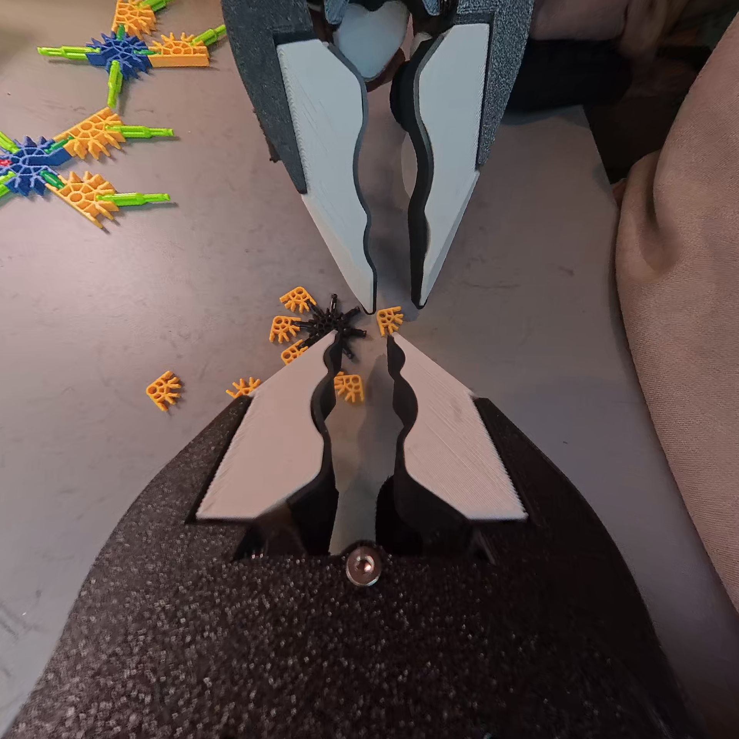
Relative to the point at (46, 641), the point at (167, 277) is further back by 4.9cm.
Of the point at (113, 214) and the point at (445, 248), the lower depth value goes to the point at (445, 248).
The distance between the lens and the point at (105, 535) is 13.5cm.
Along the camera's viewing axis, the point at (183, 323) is 16.5cm out.
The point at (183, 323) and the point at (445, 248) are 14.0cm apart.
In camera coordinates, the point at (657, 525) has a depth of 15.6cm.
